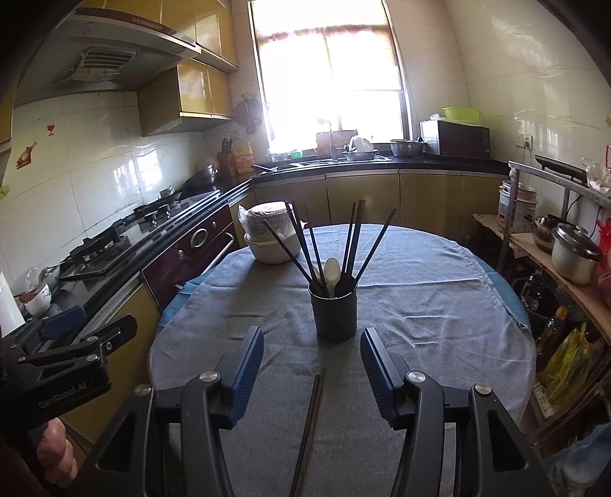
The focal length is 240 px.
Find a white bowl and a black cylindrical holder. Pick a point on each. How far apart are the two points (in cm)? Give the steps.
White bowl: pixel (268, 252), depth ≈ 65.1 cm
Black cylindrical holder: pixel (334, 314), depth ≈ 37.1 cm
Offset in the image plane ≈ 19.6 cm
Depth offset = 65.1 − 37.1 = 28.0 cm
Distance = √(offset in the image plane² + depth offset²) = √(19.6² + 28.0²) = 34.2 cm
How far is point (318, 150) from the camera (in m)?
1.644
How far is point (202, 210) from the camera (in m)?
0.795
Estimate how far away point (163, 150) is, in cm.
117.7
